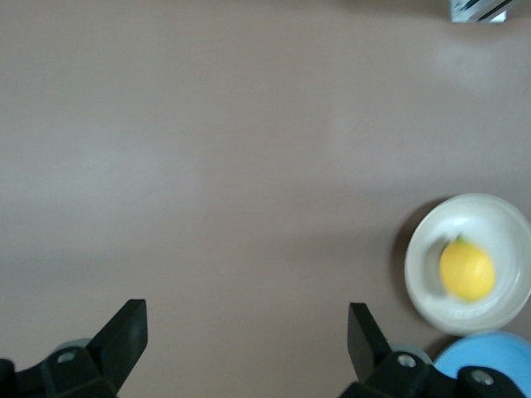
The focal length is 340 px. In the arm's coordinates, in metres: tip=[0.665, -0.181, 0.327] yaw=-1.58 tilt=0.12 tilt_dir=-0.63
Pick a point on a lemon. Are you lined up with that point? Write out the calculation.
Lemon: at (466, 264)
Going straight down, the gripper lands at: (247, 235)
Offset right in the image ≈ 0.287 m
Offset up in the image ≈ -0.040 m
Image right, in the arm's axes = (cos(yaw), sin(yaw)) = (cos(-1.58), sin(-1.58)) = (-0.009, -1.000)
Image up, in the arm's axes = (-sin(yaw), cos(yaw)) = (1.000, -0.009)
Move = offset right × image right + offset up × image up = 0.287 × (-0.009, -1.000) + (-0.040) × (1.000, -0.009) = (-0.043, -0.287) m
Target = tip + move = (0.665, -0.181) + (-0.043, -0.287) = (0.622, -0.468) m
Distance to move = √((-0.043)² + (-0.287)²) = 0.290 m
Lined up (within 0.02 m)? 0.290 ≥ 0.02, so no
